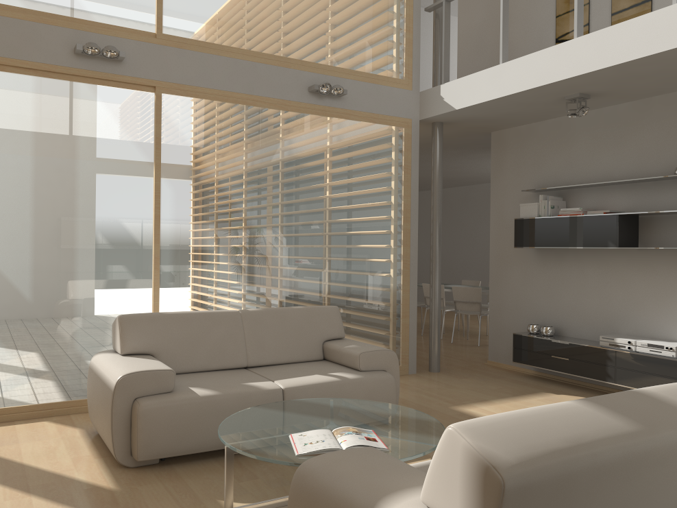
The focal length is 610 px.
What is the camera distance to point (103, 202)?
16.0 ft

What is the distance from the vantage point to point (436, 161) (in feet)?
21.5

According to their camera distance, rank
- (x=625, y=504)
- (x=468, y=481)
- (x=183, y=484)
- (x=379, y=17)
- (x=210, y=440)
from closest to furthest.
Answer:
(x=468, y=481), (x=625, y=504), (x=183, y=484), (x=210, y=440), (x=379, y=17)

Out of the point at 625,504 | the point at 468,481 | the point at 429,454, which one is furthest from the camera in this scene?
the point at 429,454

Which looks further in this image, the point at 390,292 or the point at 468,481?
the point at 390,292

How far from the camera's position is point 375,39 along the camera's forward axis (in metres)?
6.17

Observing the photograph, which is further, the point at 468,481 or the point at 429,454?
the point at 429,454

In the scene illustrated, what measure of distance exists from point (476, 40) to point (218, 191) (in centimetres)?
391

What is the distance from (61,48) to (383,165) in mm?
3109

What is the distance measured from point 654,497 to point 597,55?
3705 mm

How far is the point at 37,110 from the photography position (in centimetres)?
462

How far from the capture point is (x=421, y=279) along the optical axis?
14176 mm

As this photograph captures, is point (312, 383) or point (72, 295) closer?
point (312, 383)

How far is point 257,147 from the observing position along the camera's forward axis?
552 cm

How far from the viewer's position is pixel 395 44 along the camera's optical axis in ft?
20.7

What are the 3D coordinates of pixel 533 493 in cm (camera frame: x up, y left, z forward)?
(-60, -49, 154)

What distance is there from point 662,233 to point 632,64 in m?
1.61

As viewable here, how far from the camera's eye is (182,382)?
13.0 feet

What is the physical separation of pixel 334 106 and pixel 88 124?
2.29 meters

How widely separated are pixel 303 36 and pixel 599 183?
3081 millimetres

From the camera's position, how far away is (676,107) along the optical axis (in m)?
5.21

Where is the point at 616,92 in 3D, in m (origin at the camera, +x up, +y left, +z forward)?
(1.40, -2.40, 5.25)

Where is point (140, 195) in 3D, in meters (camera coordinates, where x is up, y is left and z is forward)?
(0.49, 1.64, 5.02)
